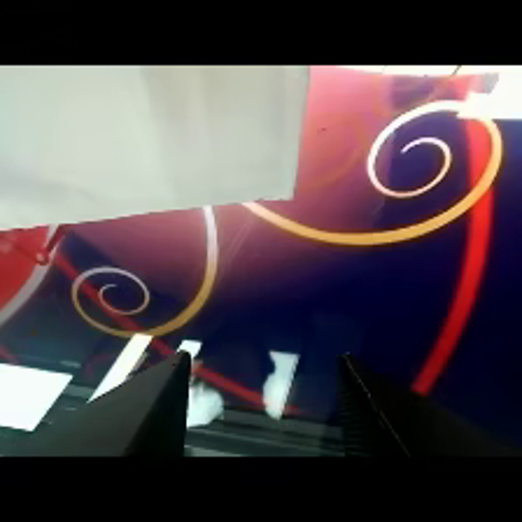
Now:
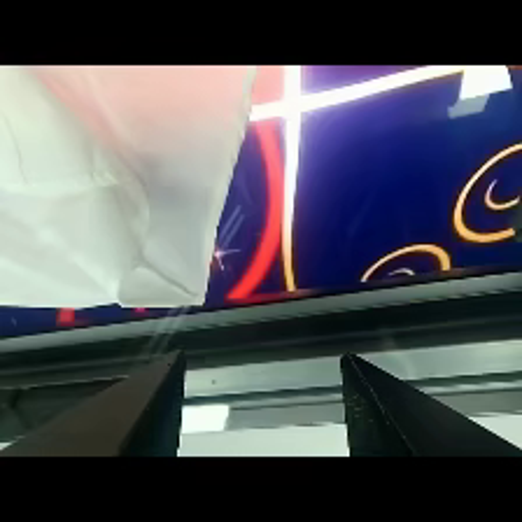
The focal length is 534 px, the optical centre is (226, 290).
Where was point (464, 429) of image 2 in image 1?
on the gripper
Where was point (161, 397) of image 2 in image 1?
on the gripper
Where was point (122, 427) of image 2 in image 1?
on the gripper
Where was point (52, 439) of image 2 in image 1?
on the gripper
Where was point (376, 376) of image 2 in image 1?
on the gripper
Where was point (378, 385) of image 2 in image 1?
on the gripper
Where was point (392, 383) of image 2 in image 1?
on the gripper
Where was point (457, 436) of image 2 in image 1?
on the gripper
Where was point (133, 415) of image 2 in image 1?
on the gripper
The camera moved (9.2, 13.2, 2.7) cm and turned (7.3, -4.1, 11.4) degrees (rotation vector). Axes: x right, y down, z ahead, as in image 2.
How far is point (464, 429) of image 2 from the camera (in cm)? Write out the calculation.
Match in image 1: it moves with the camera, so can't triangulate
Depth by eye ≈ 11.2 cm
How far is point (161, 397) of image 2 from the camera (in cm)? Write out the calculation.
Match in image 1: it moves with the camera, so can't triangulate
Depth by eye ≈ 13.9 cm
